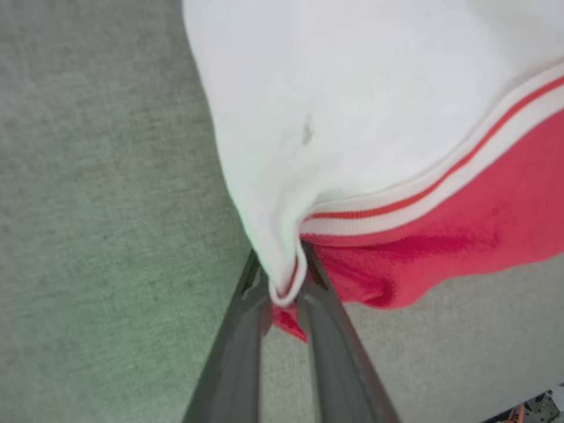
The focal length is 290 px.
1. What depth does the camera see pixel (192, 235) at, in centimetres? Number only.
8.6
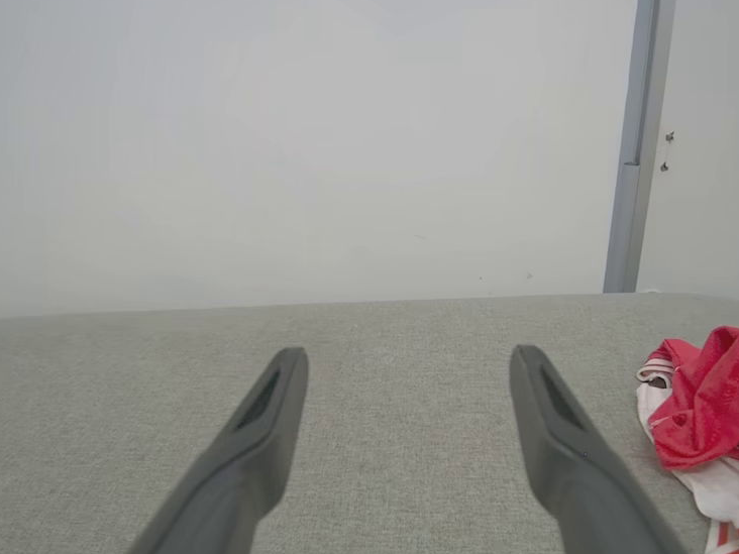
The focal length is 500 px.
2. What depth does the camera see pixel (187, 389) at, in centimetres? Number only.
37.5
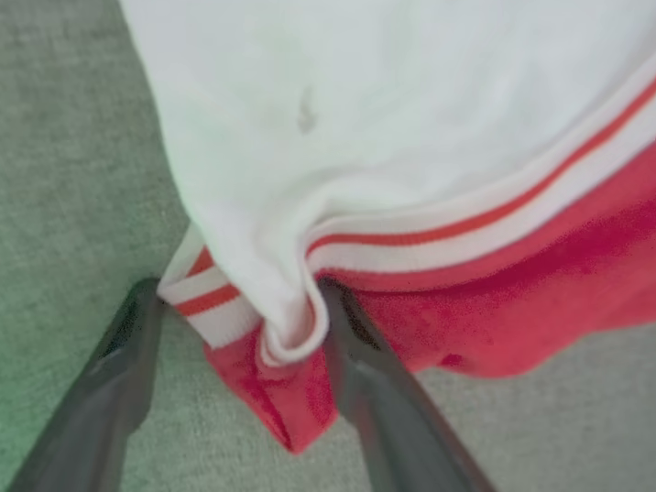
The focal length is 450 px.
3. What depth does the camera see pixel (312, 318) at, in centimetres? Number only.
8.8
